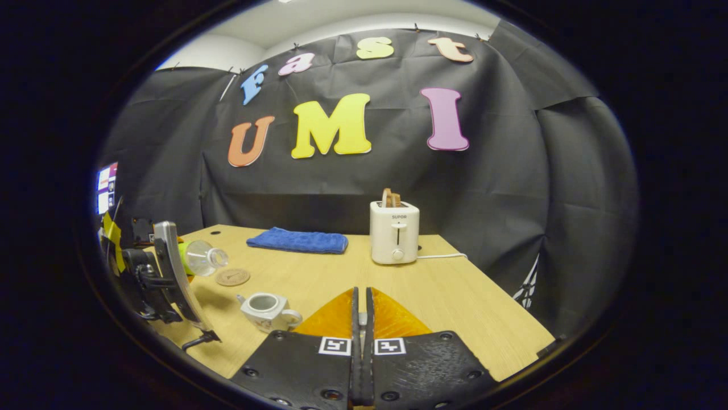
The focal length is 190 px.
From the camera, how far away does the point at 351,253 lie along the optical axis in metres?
0.555

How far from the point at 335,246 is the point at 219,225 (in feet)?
2.412

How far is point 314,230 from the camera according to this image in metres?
0.748

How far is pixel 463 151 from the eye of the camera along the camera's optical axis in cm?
57.0

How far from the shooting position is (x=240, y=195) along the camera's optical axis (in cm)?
77.0

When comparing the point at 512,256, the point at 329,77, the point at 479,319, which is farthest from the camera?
the point at 329,77

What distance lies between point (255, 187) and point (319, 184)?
1.132 feet

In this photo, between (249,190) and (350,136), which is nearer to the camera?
(350,136)

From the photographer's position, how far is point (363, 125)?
0.652 meters

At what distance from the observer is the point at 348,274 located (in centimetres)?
41.4

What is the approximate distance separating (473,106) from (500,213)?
49.0cm

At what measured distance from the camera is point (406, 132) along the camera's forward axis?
610 millimetres

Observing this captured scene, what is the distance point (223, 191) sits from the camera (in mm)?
786

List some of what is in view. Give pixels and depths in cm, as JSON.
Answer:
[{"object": "round cork coaster", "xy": [232, 277], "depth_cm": 31.6}, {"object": "small white ceramic teapot", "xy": [264, 311], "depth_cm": 16.9}]

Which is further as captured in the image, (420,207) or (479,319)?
(420,207)

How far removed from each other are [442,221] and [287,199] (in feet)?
2.148

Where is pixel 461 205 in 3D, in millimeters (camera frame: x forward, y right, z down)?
(629, 368, -18)

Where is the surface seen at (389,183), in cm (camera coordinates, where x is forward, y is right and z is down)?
(66.3, 9.0, -10.8)
